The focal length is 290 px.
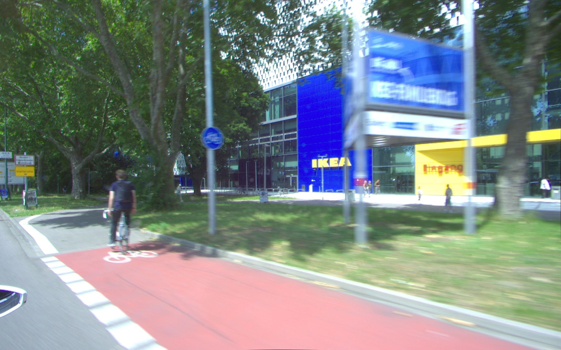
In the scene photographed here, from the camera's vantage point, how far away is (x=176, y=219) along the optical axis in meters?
10.6

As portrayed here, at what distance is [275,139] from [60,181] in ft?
169

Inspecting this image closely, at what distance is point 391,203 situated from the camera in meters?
22.5

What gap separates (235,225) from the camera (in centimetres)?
869

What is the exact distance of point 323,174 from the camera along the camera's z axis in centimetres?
3679

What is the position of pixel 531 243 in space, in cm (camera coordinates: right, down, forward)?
(519, 125, 593)

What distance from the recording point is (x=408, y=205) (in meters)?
21.3

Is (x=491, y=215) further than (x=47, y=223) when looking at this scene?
No

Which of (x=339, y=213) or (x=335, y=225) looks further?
(x=339, y=213)

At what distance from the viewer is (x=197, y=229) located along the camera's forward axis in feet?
27.8

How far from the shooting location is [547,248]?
554 cm

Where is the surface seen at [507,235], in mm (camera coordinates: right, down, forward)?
(5370, 1267, 6796)

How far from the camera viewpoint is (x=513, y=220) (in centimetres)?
901

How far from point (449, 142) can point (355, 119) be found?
2.89 metres

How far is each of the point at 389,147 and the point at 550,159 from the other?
23527 millimetres

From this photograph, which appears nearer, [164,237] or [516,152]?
[164,237]

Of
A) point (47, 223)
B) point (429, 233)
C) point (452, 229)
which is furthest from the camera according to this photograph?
point (47, 223)

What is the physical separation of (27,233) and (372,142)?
1085cm

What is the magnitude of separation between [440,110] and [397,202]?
17739 millimetres

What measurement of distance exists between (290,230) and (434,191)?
83.3 ft

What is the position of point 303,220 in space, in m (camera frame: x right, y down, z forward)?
(0.76, 1.32, 9.78)

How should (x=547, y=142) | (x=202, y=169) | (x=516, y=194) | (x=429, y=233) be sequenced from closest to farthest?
(x=429, y=233) → (x=516, y=194) → (x=547, y=142) → (x=202, y=169)

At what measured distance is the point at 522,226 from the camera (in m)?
8.42
